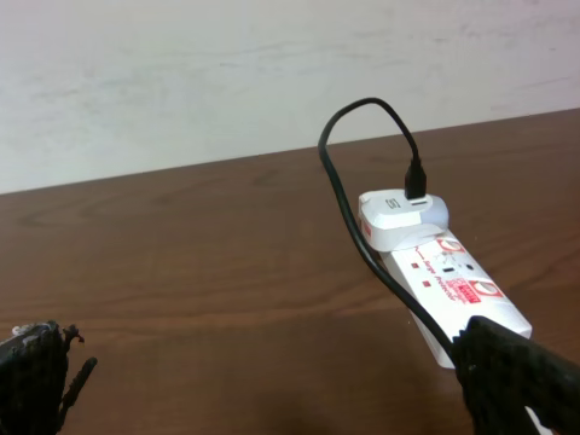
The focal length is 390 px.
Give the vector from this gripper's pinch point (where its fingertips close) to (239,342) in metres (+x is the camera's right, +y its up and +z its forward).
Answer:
(-0.030, -0.062, 0.206)

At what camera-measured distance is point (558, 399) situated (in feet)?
0.231

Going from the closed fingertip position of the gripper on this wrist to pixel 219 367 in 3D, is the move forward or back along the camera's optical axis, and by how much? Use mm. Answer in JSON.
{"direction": "forward", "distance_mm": 188}

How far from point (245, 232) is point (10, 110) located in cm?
39.9

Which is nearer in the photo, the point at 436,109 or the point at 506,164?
the point at 506,164

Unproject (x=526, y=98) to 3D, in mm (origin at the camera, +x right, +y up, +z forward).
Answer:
(353, 179, 617)

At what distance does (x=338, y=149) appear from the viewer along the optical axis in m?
0.585

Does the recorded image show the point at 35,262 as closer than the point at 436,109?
Yes

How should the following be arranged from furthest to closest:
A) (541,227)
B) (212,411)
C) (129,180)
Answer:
(129,180), (541,227), (212,411)

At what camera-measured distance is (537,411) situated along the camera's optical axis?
76mm

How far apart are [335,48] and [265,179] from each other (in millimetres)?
204

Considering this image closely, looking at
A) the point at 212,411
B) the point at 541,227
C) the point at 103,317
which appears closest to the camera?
the point at 212,411

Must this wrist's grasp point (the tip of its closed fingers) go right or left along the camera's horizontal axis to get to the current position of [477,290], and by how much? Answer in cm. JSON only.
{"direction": "right", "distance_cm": 14.4}

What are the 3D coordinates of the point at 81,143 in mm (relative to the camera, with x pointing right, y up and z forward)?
(-312, 111, 559)

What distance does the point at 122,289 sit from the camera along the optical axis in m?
0.369

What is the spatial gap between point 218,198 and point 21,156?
0.325 m

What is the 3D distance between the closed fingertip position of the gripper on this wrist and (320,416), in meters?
0.177

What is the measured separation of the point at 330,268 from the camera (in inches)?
14.20

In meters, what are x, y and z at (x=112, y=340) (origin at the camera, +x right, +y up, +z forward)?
(-0.148, -0.102, 0.314)

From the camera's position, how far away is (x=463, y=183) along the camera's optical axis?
48.4 cm

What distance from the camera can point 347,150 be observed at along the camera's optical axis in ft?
1.894

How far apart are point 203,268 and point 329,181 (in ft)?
0.669

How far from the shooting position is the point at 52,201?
1.830 ft

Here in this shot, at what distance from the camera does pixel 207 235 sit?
43.3 centimetres

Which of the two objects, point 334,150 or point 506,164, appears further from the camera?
point 334,150

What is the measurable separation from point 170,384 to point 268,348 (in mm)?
75

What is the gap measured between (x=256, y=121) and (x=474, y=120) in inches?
13.17
